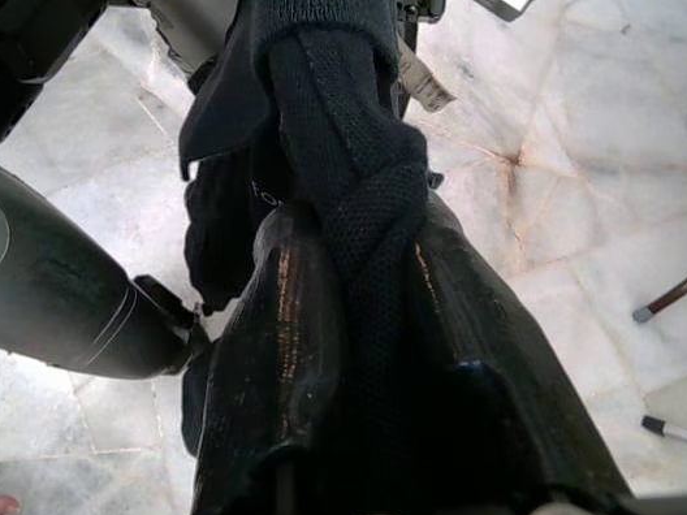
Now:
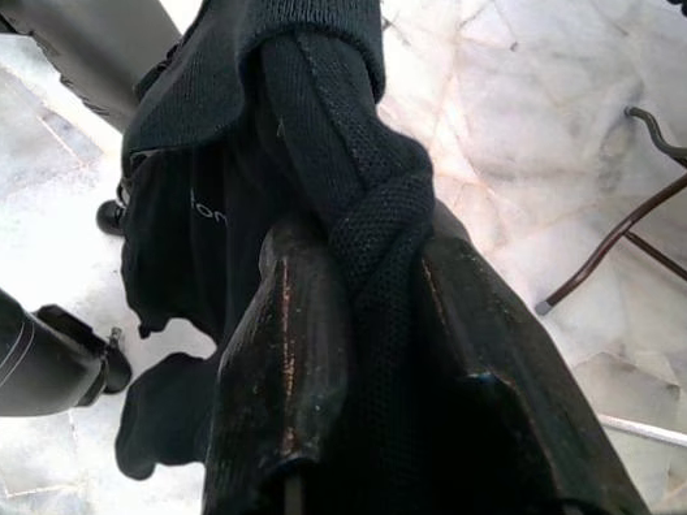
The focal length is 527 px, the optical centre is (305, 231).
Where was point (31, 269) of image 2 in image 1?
[123, 242]
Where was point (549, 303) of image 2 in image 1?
[651, 310]
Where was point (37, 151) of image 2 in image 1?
[132, 129]
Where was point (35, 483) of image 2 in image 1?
[119, 443]
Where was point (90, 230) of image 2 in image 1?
[178, 206]
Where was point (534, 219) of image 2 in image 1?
[637, 218]
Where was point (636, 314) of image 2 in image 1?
out of view
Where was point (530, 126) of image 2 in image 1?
[639, 117]
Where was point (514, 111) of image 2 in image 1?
[621, 100]
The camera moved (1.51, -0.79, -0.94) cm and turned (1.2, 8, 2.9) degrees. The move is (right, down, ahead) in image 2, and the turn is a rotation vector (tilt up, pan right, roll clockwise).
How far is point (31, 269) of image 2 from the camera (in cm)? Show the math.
Same point in image 1: (123, 242)
Lens distortion: small
With the camera's turn undone = (123, 242) rotated by (-1.2, -8, -2.9) degrees = (37, 266)
Shift in x = 37 - 31 = 6 px, too small to triangulate
Estimated depth ~ 85.7 cm
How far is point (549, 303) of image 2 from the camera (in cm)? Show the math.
Same point in image 1: (651, 310)
Lens distortion: small
With the camera's turn undone = (651, 310) rotated by (-1.2, -8, -2.9) degrees = (558, 300)
Shift in x = 558 - 549 = 9 px, too small to triangulate
Estimated depth ~ 102.7 cm
